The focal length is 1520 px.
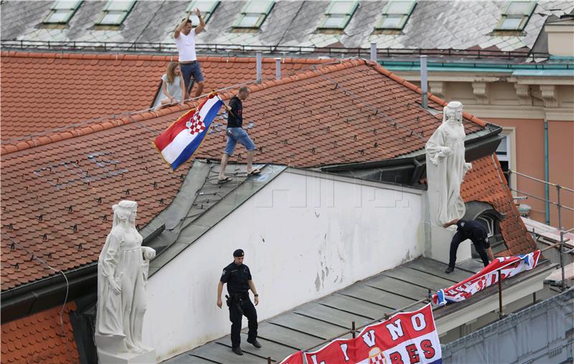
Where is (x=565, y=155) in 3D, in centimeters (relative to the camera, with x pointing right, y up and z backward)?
(879, 84, -4784)

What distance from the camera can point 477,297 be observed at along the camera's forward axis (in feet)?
105

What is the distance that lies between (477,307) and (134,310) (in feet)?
30.6

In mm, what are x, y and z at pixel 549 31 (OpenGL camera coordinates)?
(8251, 4718, -47719)

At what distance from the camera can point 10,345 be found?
979 inches

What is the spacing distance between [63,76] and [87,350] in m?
18.2

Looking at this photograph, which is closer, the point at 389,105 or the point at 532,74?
the point at 389,105

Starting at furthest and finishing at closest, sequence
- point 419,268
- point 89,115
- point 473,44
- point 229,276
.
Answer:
point 473,44
point 89,115
point 419,268
point 229,276

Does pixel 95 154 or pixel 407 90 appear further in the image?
pixel 407 90

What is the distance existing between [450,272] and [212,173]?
625 centimetres

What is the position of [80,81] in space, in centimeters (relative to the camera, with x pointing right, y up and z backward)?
(-580, 281, -4250)

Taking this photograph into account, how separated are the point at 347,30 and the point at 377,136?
17.8 meters

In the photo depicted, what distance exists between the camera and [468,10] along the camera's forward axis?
51.3 m

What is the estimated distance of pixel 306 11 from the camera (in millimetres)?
53906

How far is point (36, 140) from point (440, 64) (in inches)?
783

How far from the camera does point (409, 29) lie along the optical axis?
169 feet

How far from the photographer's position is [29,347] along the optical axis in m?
25.2

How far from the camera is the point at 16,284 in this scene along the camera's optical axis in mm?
25172

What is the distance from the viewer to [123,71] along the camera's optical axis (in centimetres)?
4259

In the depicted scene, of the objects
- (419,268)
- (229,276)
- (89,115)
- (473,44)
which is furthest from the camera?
(473,44)

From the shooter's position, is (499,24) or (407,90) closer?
(407,90)

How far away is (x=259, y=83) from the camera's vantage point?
3816cm

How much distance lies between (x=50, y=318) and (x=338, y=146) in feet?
33.4
